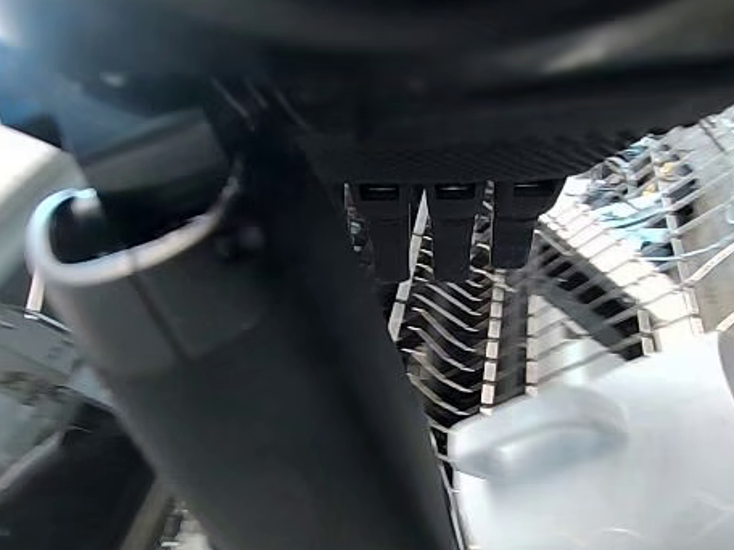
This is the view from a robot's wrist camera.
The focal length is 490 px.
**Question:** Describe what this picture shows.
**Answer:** A blurry, tilted close-up shows a dark tube-like part and black gripper-like pieces in front of a metal wire rack, with a smooth whitish object at the lower right.

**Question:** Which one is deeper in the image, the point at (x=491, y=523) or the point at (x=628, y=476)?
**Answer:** the point at (x=491, y=523)

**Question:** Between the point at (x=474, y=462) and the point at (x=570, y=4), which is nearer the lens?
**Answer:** the point at (x=570, y=4)

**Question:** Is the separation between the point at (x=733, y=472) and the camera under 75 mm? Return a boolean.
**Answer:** false

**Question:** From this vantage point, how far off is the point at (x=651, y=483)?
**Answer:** 161 mm

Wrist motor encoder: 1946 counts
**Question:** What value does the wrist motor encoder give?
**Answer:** The wrist motor encoder reads 1946 counts.

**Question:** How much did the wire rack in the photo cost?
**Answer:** Can't tell from the photo.

